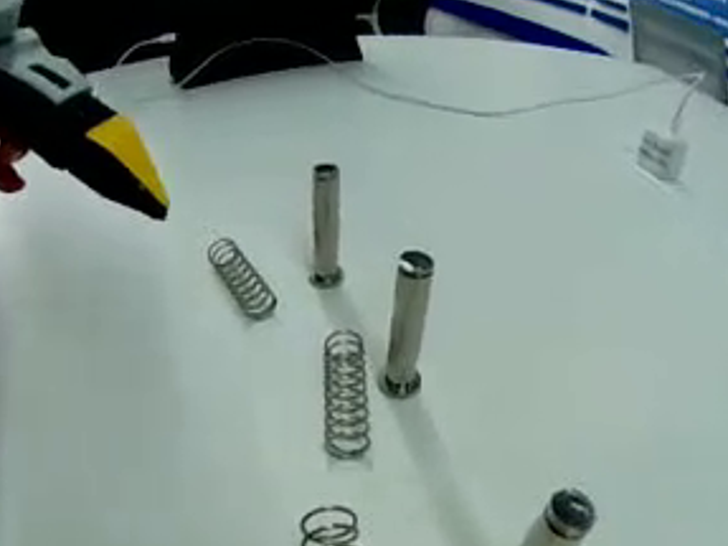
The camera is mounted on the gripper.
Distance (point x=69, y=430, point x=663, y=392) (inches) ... 10.0
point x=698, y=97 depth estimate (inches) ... 32.9
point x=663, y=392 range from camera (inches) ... 8.3
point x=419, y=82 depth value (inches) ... 22.5
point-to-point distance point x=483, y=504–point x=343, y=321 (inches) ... 4.0
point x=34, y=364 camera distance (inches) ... 8.1
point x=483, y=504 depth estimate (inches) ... 6.4
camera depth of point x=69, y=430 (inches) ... 7.0
